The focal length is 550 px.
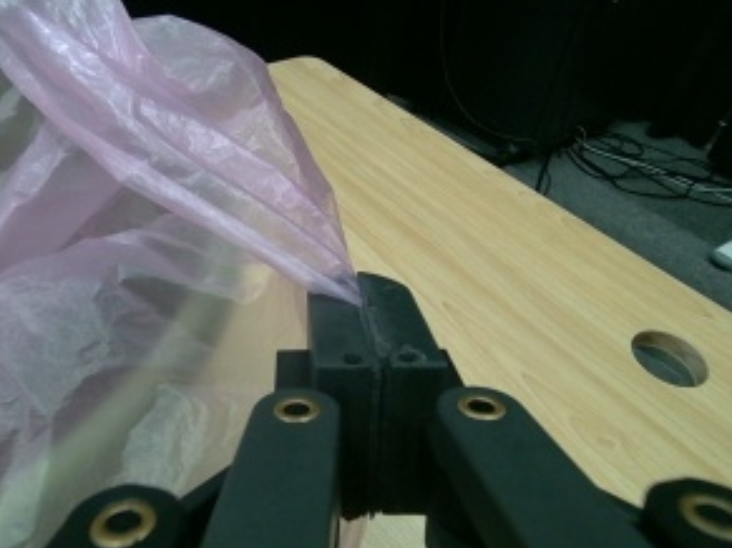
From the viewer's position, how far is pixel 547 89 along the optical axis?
5.342 feet

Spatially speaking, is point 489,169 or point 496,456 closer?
point 496,456

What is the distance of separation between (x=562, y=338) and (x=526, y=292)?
4.6cm

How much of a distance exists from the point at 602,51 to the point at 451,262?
4.933 feet

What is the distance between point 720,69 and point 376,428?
230.1cm

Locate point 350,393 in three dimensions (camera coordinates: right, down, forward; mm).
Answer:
(-2, 17, 79)

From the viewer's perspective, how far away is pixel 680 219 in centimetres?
175.1

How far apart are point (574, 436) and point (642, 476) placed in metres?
0.040

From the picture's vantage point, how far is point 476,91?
1.686 m

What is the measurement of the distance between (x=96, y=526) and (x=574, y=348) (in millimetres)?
385

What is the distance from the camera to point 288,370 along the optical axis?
0.088m

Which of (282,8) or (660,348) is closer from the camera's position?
(660,348)

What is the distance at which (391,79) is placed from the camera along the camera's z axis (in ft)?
5.687

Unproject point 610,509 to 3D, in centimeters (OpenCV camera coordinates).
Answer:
(2.3, 2.2, 5.4)

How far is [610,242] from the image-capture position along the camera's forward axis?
493 millimetres

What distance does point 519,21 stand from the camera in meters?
1.532

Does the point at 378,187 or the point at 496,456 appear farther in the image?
the point at 378,187

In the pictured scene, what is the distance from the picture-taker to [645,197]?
182.0 cm

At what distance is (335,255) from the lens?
0.424 ft

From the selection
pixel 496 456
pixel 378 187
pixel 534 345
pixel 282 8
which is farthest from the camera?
pixel 282 8

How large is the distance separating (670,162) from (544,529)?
7.330 feet

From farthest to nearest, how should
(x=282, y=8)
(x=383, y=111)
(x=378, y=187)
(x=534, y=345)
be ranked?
1. (x=282, y=8)
2. (x=383, y=111)
3. (x=378, y=187)
4. (x=534, y=345)

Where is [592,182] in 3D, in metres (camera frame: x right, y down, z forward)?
(0.722, -0.296, 1.848)
